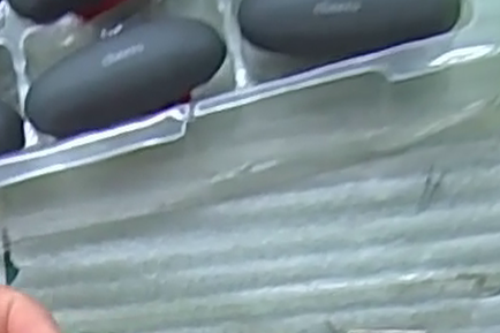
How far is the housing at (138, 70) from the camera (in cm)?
27.5
